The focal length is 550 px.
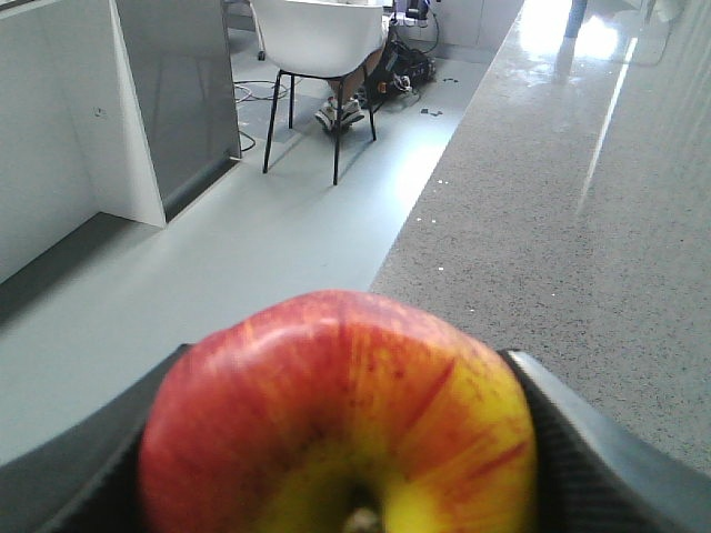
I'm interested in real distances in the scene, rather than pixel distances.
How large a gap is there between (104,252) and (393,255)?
5.590ft

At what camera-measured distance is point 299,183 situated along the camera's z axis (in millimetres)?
2550

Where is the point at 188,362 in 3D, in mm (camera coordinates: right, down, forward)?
(-28, 19, 92)

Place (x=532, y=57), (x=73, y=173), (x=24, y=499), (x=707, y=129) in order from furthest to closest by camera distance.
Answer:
(x=73, y=173), (x=532, y=57), (x=707, y=129), (x=24, y=499)

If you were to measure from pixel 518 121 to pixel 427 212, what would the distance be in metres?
0.403

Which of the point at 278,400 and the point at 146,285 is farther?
the point at 146,285

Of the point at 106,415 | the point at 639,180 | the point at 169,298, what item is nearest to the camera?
the point at 106,415

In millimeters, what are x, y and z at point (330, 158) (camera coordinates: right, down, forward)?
(-115, -458, 2752)

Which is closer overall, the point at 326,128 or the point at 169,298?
the point at 169,298

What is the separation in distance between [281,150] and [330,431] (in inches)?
110.35

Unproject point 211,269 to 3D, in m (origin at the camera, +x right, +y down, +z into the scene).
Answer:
(-0.527, 0.075, 2.043)

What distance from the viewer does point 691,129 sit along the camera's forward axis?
42.83 inches

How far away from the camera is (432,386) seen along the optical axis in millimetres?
86

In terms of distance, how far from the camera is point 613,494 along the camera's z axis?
71 millimetres

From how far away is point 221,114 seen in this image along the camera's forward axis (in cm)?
248.1

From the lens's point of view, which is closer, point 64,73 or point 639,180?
point 639,180

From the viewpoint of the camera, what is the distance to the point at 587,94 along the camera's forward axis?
122.4 cm

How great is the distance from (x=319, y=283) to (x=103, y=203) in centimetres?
103.2

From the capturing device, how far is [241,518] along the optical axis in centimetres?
8.2

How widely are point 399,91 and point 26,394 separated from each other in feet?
8.513

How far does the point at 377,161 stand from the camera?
2738 mm

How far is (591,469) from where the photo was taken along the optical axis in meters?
0.077
